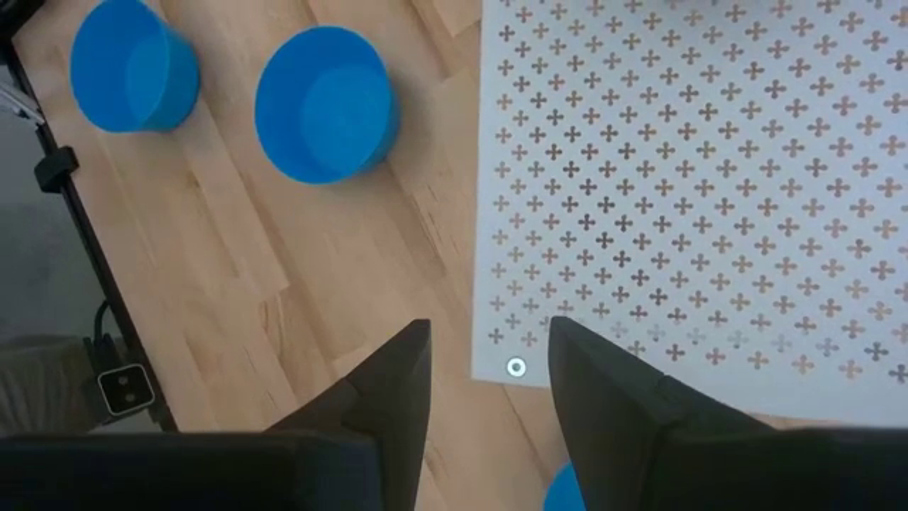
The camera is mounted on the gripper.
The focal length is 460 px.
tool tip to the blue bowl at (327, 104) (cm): 34.1
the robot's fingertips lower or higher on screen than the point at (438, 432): higher
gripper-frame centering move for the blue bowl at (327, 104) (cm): 11.6 to the left; 4.2 up
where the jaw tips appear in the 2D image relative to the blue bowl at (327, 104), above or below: below
